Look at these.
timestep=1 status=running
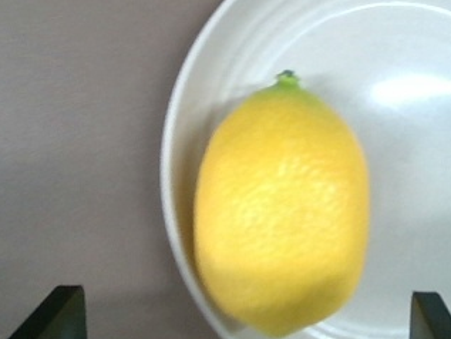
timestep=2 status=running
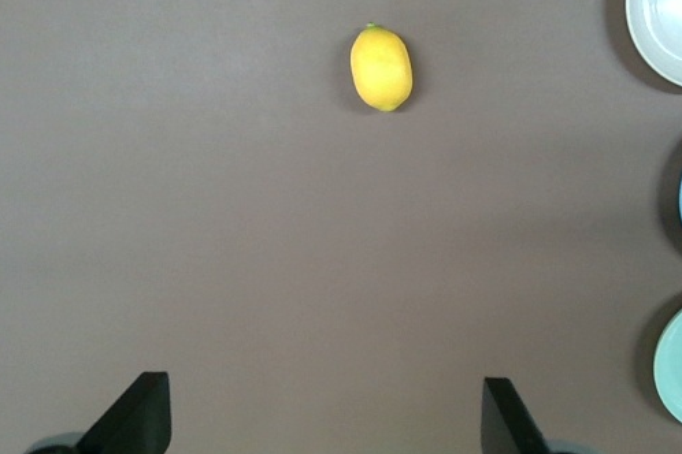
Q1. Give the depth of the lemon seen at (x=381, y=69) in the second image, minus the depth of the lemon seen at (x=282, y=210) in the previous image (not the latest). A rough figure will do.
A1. 36 centimetres

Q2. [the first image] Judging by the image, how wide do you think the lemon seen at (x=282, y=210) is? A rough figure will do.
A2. 6 centimetres

